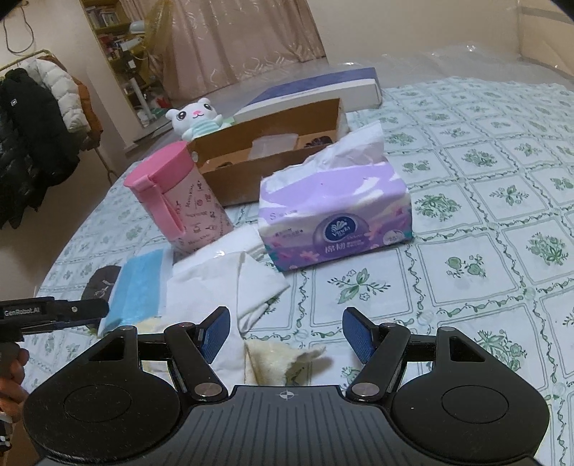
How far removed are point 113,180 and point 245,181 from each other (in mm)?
1655

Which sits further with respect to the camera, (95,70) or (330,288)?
(95,70)

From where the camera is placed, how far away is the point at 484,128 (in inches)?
12.85

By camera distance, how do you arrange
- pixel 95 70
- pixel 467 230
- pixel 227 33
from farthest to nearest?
pixel 227 33 > pixel 95 70 > pixel 467 230

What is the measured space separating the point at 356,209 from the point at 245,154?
37.4 cm

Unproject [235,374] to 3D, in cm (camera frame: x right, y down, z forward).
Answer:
(-3.9, 9.5, 18.2)

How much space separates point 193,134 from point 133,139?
1409 millimetres

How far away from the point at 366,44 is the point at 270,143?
109.9 centimetres

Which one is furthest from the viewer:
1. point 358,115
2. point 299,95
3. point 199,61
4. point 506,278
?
point 199,61

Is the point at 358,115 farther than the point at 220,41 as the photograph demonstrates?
No

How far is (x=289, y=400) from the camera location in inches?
2.29

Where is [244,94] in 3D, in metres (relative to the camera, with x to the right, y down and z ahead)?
(-0.211, -0.755, 1.157)

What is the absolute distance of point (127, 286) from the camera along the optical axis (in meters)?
0.293

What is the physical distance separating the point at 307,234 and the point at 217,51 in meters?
2.221

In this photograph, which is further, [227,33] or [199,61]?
[199,61]

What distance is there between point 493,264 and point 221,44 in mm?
2299

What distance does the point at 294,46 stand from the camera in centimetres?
162.3

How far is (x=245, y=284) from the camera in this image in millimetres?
249

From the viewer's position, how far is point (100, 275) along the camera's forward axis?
330mm

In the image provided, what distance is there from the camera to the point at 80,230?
0.597 meters

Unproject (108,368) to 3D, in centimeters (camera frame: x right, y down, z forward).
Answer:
(-5.3, 3.6, 6.1)

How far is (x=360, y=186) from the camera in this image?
0.217 metres

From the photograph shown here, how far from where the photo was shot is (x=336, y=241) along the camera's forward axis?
0.770 ft
